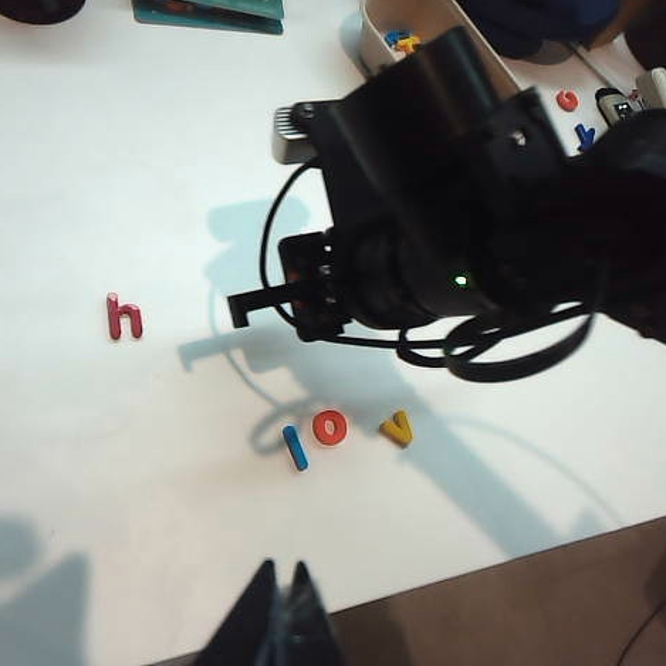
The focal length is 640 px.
### Along the tool's pointing axis, how far past the tip is the blue bar, in millimeters?
286 millimetres.

